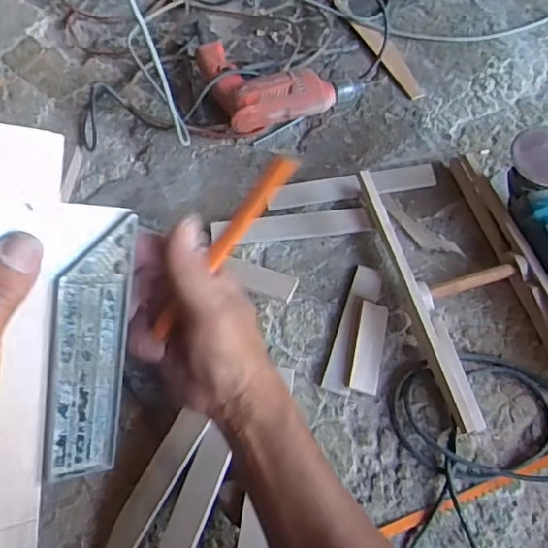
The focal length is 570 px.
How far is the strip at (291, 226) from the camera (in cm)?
79.8
